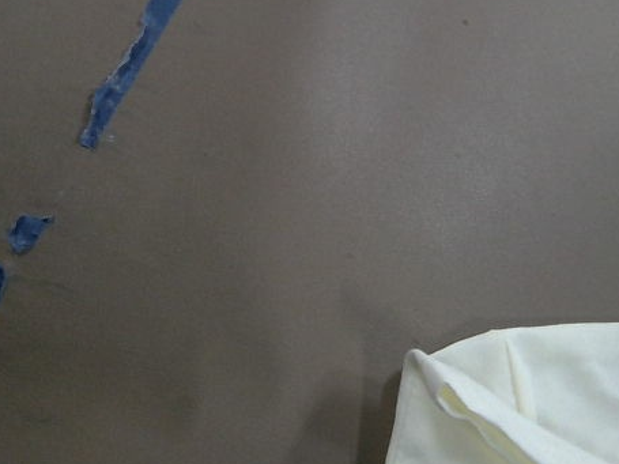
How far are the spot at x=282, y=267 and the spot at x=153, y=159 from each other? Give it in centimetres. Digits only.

6.0

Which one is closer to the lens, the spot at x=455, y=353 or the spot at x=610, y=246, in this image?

spot at x=455, y=353

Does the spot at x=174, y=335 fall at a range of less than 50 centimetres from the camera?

yes

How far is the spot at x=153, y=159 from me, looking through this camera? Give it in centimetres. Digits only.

22.5

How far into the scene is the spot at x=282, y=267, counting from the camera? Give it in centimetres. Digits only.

23.1

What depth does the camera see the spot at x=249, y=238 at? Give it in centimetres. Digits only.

22.9

